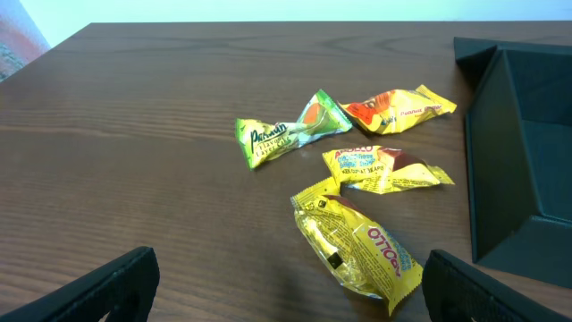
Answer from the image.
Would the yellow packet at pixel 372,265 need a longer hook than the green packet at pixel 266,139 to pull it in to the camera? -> No
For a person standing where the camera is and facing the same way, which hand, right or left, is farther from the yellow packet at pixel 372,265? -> Left
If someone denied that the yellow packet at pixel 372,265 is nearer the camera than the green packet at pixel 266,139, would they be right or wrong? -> Wrong
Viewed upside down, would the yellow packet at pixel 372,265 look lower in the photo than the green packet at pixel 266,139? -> No
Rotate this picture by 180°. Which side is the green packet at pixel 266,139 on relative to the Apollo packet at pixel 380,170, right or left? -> Right
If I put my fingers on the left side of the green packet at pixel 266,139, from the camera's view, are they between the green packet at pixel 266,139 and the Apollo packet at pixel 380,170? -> No
